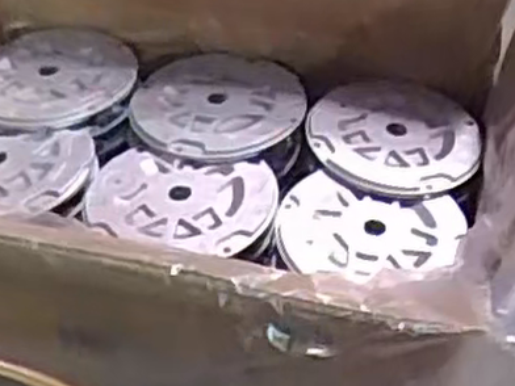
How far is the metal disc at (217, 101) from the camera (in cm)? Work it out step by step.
Edges: (129, 108), (307, 108)
Actual span ≈ 14.3 cm
Span in pixels = 307 - 129 = 178 px
Focal length ≈ 930 px
Depth = focal length × actual span / span in pixels = 930 × 14.3 / 178 = 74.7 cm
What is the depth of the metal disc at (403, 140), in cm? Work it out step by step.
Edges: (304, 131), (482, 149)
Actual span ≈ 14.0 cm
Span in pixels = √((482 - 304)² + (149 - 131)²) = 179 px
Depth = focal length × actual span / span in pixels = 930 × 14.0 / 179 = 72.7 cm
